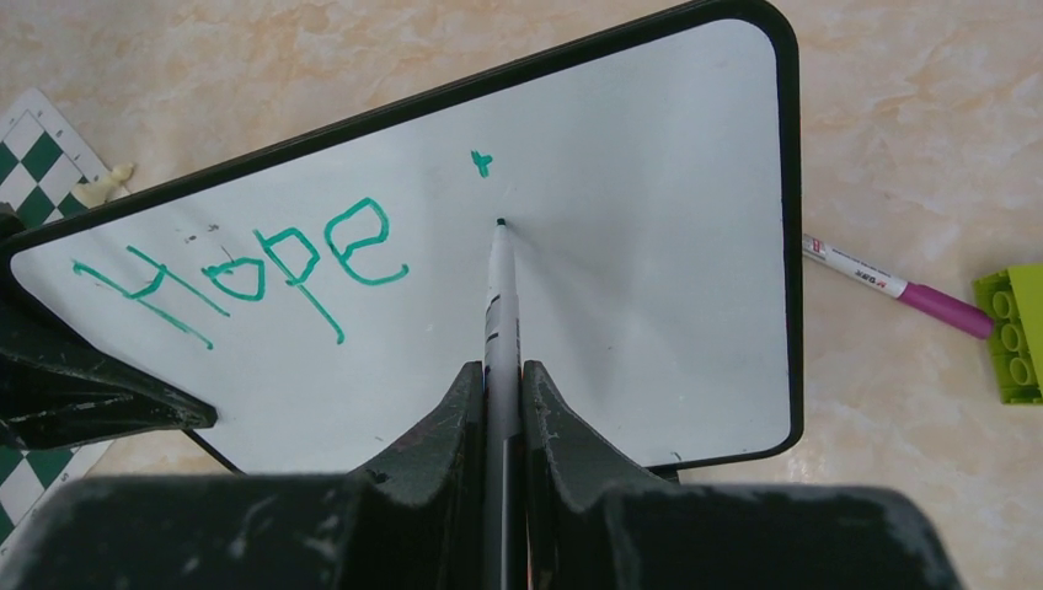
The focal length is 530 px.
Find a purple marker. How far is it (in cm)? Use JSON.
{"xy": [918, 295], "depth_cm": 27.0}
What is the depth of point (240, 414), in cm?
26.5
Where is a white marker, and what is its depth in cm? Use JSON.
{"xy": [504, 307], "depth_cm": 15.2}
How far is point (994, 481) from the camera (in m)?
0.26
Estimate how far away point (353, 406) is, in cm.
25.9
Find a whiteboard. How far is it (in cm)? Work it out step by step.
Pixel: (305, 318)
Opposite edges: (65, 322), (799, 221)
Apparent span = sqrt((799 - 65)**2 + (322 - 221)**2) = 741 px
Physical span ~ 30.5 cm
Distance from the camera = focal length * physical span / apparent span = 530 * 30.5 / 741 = 21.8 cm
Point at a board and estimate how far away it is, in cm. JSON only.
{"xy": [48, 160], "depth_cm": 47.3}
